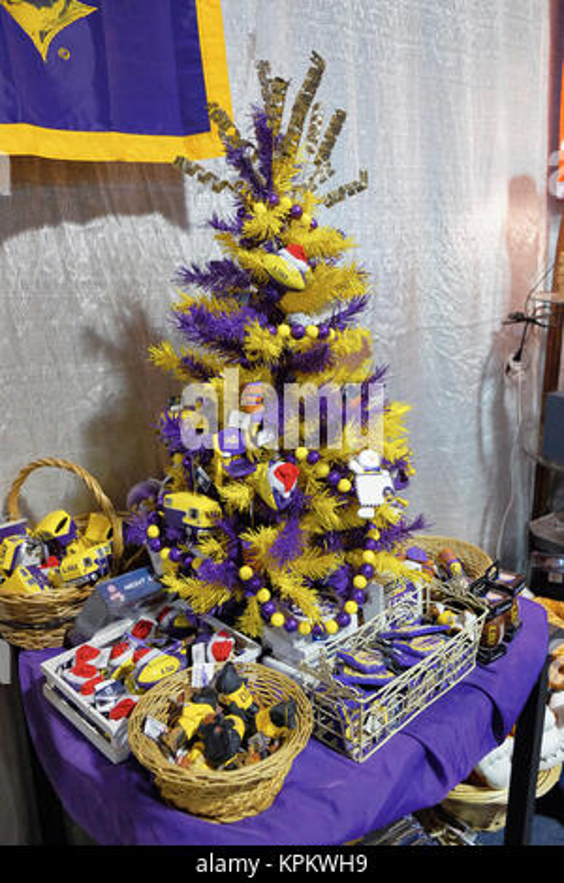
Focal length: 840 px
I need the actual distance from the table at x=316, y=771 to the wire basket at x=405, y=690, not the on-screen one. About 0.7 feet, straight-line.
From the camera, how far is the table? Estimated at 4.1 feet.
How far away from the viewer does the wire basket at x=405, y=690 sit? Close to 4.5 feet.
